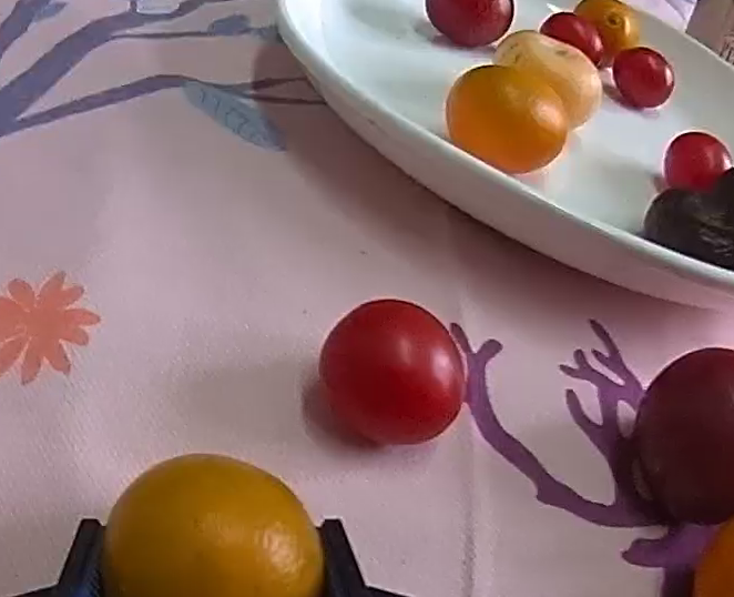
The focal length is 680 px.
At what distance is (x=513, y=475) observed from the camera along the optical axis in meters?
0.151

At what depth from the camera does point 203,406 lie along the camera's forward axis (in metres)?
0.143

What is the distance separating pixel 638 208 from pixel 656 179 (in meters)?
0.032

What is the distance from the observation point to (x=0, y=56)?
0.766ft

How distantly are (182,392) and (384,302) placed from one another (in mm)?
48

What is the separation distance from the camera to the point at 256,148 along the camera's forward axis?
214 mm

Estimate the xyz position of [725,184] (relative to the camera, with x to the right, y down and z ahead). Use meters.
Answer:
(0.130, -0.042, 0.218)

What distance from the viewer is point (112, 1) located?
28.2cm

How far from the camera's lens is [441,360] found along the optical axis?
0.138 metres

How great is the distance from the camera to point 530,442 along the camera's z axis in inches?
6.23

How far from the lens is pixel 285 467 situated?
0.138m

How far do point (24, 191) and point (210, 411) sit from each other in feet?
0.306

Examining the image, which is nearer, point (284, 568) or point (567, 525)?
point (284, 568)

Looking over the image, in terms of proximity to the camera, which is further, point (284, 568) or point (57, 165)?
point (57, 165)

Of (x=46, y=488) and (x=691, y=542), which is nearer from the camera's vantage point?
(x=46, y=488)

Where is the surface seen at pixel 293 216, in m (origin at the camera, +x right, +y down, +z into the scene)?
(-0.021, -0.023, 0.194)

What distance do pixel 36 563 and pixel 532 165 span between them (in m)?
0.180
